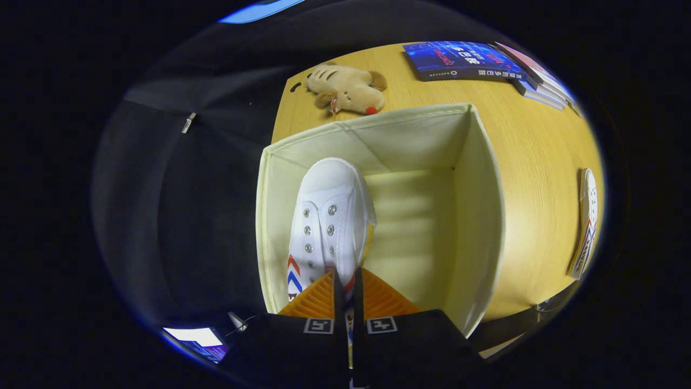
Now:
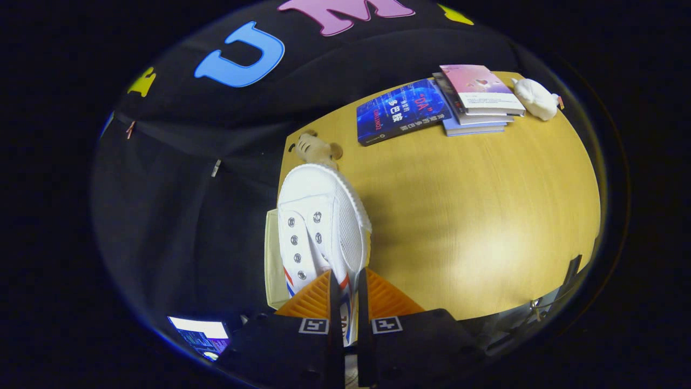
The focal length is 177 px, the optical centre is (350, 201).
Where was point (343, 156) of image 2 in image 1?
[389, 89]
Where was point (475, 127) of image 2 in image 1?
[547, 98]
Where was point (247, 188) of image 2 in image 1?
[227, 148]
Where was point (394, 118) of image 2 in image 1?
[468, 60]
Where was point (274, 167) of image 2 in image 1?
[265, 118]
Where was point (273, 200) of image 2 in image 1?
[259, 162]
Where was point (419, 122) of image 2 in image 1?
[498, 73]
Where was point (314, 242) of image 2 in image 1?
moved
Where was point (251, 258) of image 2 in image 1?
[232, 238]
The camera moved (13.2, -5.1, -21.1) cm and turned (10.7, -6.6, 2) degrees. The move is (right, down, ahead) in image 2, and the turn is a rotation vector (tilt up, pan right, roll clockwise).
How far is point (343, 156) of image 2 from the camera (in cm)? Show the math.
In image 1: (389, 89)
Lens distortion: too large to triangulate
Estimated depth ≈ 54.3 cm
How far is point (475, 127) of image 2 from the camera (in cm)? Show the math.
In image 1: (547, 98)
Lens distortion: too large to triangulate
Estimated depth ≈ 29.8 cm
